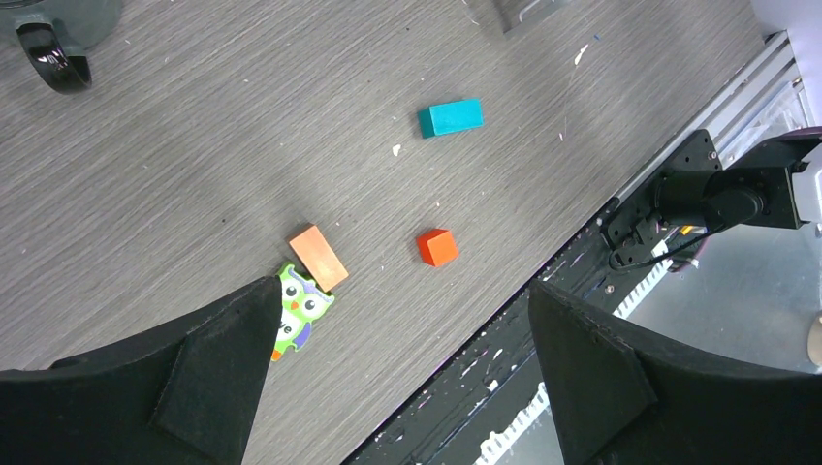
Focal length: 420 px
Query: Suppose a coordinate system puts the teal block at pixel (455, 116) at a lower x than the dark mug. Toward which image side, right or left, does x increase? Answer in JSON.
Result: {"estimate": "left"}
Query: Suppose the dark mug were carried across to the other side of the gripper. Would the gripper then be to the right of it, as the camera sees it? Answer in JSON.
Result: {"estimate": "no"}
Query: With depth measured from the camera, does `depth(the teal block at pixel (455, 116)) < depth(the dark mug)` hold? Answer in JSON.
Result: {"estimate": "no"}
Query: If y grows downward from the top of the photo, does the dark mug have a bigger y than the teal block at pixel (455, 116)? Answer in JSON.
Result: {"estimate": "no"}
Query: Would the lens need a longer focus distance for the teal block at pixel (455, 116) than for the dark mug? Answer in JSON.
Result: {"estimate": "yes"}
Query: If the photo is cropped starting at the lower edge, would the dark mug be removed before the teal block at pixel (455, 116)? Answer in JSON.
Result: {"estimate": "no"}
